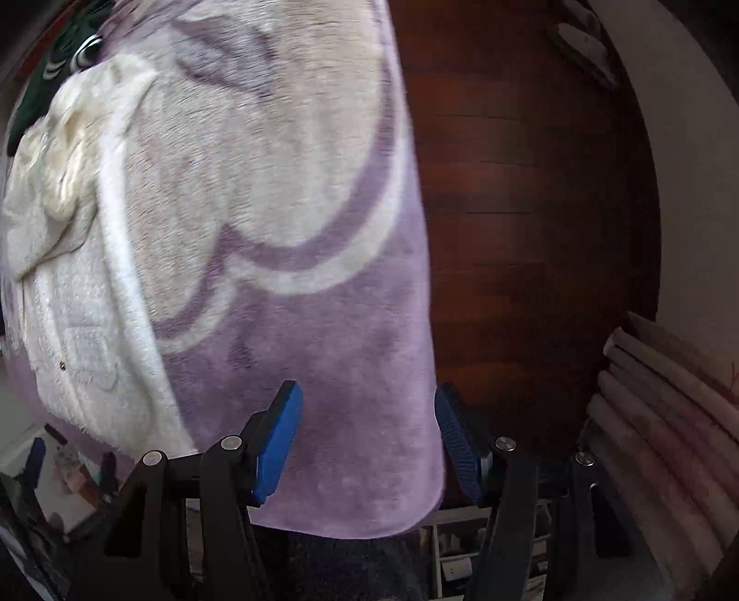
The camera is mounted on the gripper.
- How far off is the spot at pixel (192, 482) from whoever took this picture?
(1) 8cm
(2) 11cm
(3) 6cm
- 3
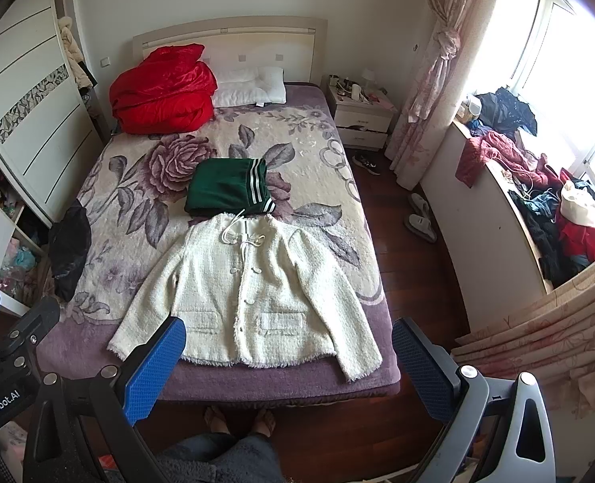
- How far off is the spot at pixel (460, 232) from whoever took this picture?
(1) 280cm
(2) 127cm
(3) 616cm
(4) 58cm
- 2
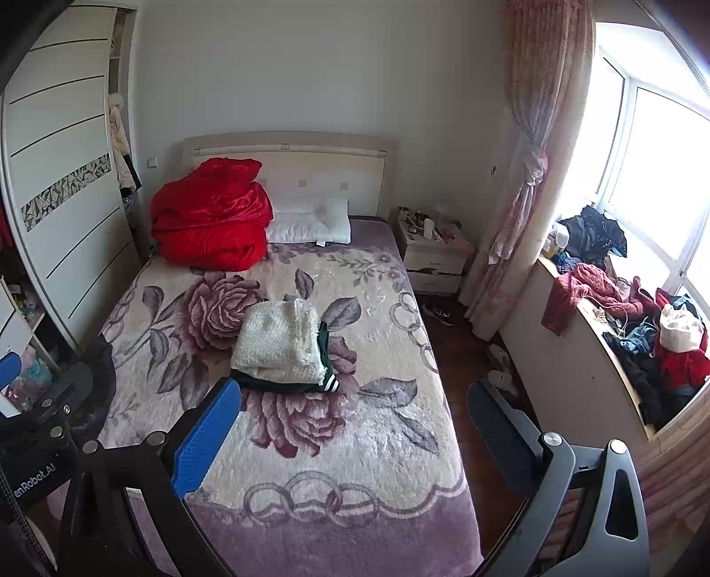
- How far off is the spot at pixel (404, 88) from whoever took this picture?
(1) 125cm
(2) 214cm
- 1
